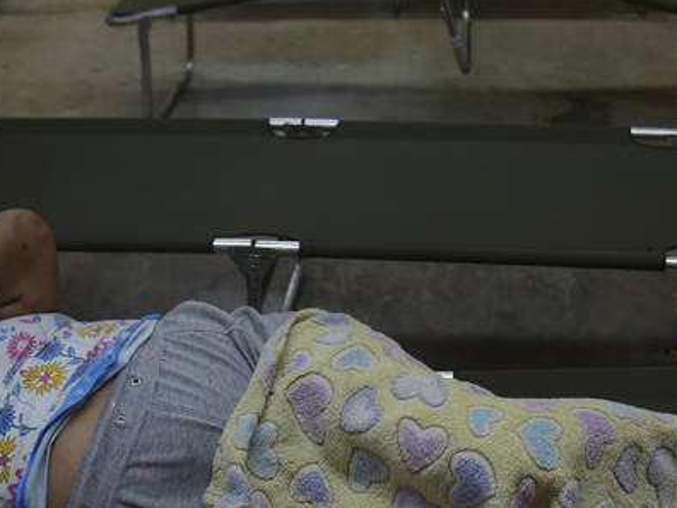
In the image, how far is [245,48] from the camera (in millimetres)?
4147

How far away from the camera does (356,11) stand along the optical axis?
4.52m

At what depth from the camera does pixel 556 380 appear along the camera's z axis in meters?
1.65

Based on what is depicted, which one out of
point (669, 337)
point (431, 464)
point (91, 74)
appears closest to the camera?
point (431, 464)

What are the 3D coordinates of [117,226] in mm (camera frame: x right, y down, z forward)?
(-399, -46, 2117)

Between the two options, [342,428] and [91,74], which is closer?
[342,428]

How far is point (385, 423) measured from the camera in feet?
4.25

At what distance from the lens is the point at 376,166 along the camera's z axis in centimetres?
237

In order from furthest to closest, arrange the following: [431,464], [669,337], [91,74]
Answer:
1. [91,74]
2. [669,337]
3. [431,464]

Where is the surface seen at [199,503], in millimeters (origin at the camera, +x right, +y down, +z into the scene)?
(-164, 294, 1339)

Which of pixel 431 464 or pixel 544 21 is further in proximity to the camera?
pixel 544 21

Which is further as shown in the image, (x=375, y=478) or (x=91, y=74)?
(x=91, y=74)

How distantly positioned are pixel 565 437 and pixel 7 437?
0.65m

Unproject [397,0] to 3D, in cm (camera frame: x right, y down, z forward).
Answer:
(23, -95, 447)

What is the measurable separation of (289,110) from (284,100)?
0.32 feet

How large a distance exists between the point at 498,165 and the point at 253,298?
64 centimetres

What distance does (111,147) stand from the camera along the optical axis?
2509mm

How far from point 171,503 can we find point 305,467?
16cm

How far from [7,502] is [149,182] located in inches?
43.1

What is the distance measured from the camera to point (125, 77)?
3825mm

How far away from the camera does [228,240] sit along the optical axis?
203cm

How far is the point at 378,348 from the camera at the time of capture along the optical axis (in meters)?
1.42

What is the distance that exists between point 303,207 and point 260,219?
0.09 m
